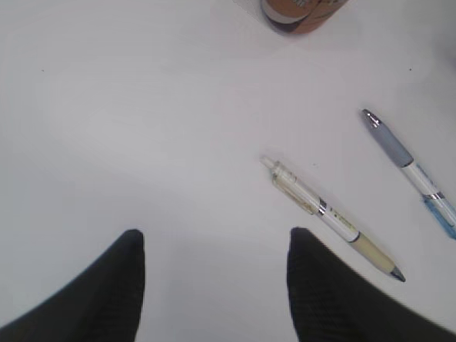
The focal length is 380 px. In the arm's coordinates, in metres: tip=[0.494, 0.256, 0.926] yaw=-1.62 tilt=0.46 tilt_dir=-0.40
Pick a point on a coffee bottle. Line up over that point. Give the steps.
Coffee bottle: pixel (296, 8)
Spot straight below the gripper: (177, 212)
Error right in the picture ≈ 0.075 m
Error up in the picture ≈ 0.140 m
Picture right, in the arm's axes = (cos(yaw), sin(yaw)) = (cos(-1.62), sin(-1.62)) = (-0.049, -0.999)
Picture up, in the arm's axes = (-sin(yaw), cos(yaw)) = (0.999, -0.049)
Move = error right × picture right + error up × picture up = 0.075 × (-0.049, -0.999) + 0.140 × (0.999, -0.049) = (0.136, -0.082) m
Target = tip + move = (0.494, 0.256) + (0.136, -0.082) = (0.630, 0.174) m
Length of the move = √(0.136² + (-0.082)²) = 0.159 m
Lined up before moving (within 0.02 m)? 0.159 ≥ 0.02, so no
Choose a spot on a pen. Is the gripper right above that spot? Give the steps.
Pen: pixel (284, 178)
Spot straight below the gripper: (177, 212)
Error right in the picture ≈ 0.079 m
Error up in the picture ≈ 0.025 m
Picture right, in the arm's axes = (cos(yaw), sin(yaw)) = (cos(-1.62), sin(-1.62)) = (-0.049, -0.999)
Picture up, in the arm's axes = (-sin(yaw), cos(yaw)) = (0.999, -0.049)
Move = error right × picture right + error up × picture up = 0.079 × (-0.049, -0.999) + 0.025 × (0.999, -0.049) = (0.021, -0.080) m
Target = tip + move = (0.494, 0.256) + (0.021, -0.080) = (0.515, 0.176) m
Length of the move = √(0.021² + (-0.080)²) = 0.083 m
Lined up (within 0.02 m)? 0.083 ≥ 0.02, so no
